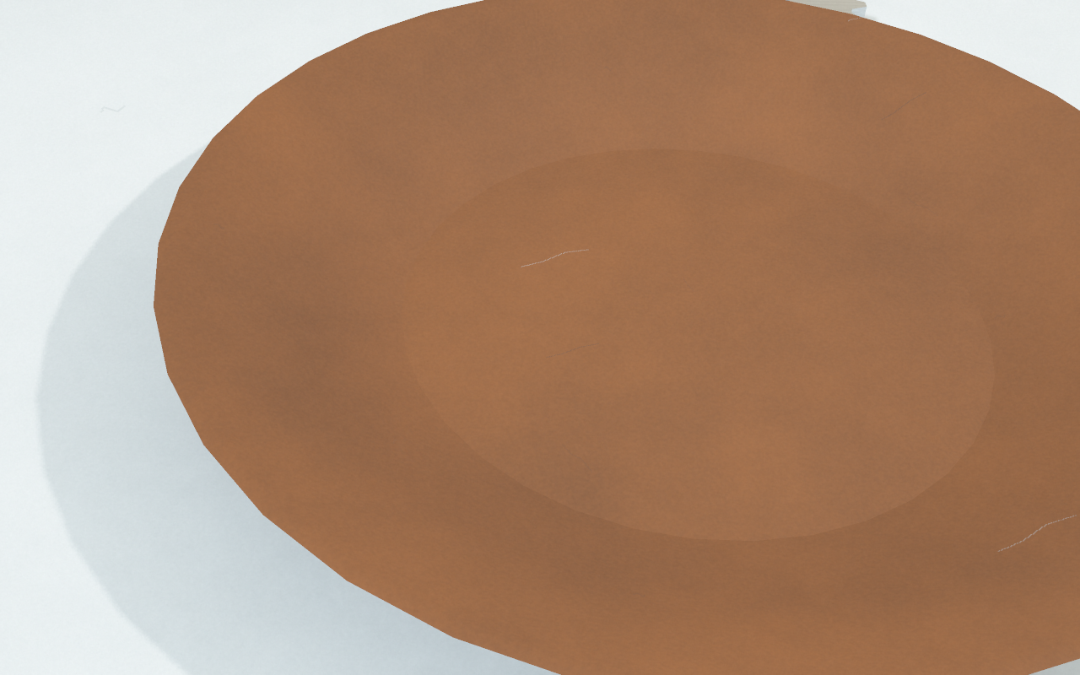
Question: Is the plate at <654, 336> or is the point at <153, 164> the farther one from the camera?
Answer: the point at <153, 164>

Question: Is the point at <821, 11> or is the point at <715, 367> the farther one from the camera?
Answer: the point at <821, 11>

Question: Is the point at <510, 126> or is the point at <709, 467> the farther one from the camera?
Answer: the point at <510, 126>

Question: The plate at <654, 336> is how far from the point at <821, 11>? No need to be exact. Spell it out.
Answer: twelve centimetres

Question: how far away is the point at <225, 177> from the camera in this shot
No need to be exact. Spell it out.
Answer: twenty-seven centimetres

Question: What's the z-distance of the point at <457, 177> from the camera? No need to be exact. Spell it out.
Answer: thirty centimetres

